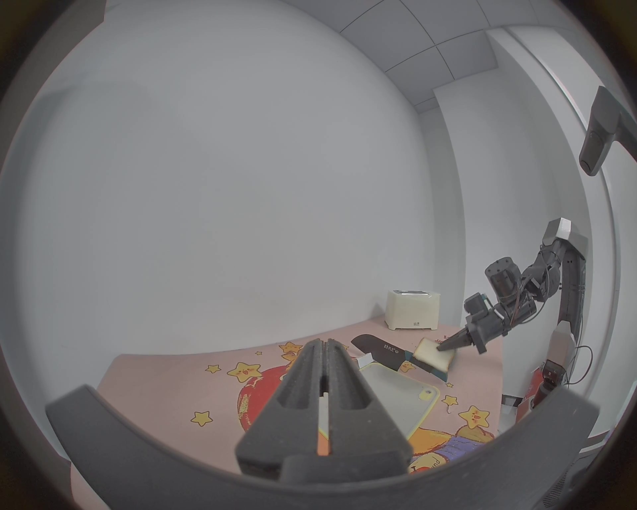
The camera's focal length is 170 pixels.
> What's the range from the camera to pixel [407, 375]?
0.352 meters.
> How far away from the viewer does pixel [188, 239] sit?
0.386 meters.
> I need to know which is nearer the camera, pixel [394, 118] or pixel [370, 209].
Pixel [370, 209].
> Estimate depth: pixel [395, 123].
1.111 meters.
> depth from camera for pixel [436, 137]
1.416 meters.
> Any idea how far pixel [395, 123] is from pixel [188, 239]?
1.579 meters.
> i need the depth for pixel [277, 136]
0.532 meters.
